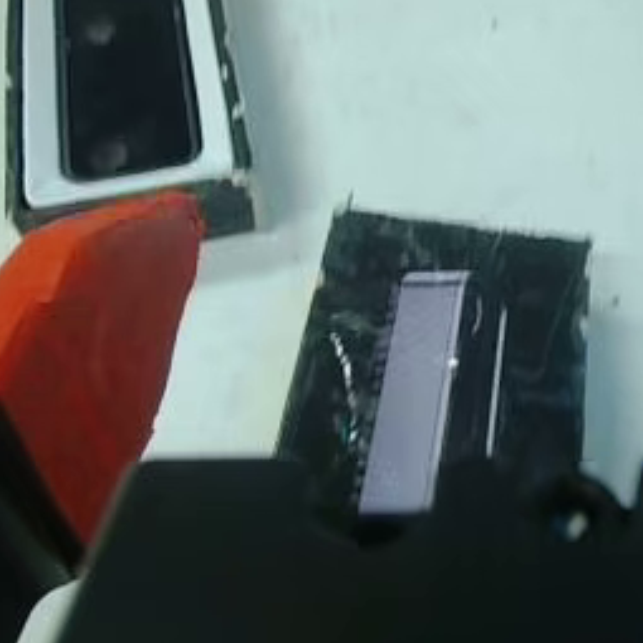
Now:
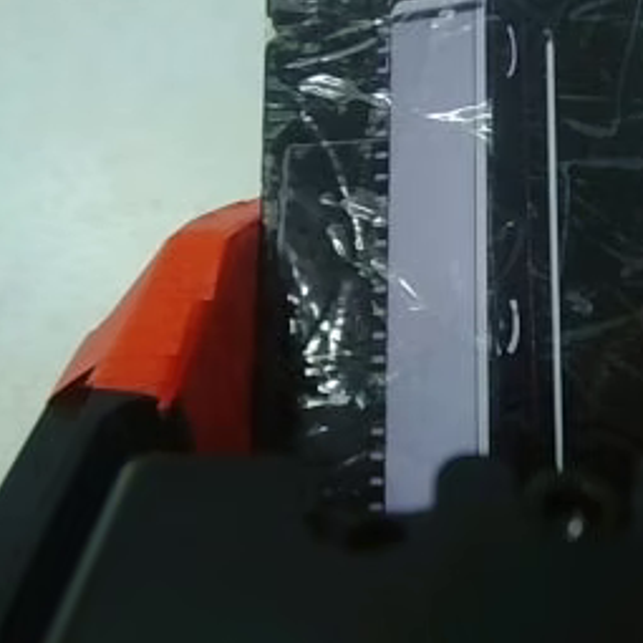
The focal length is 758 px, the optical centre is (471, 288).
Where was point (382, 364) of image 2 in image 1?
moved
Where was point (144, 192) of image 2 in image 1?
out of view
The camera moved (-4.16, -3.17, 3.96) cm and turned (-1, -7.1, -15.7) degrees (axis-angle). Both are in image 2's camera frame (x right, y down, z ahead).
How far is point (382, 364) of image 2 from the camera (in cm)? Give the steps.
In image 1: it moved, so can't triangulate
Depth: about 10.1 cm
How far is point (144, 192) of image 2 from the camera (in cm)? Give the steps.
In image 1: out of view, so can't triangulate
Depth: about 14.8 cm
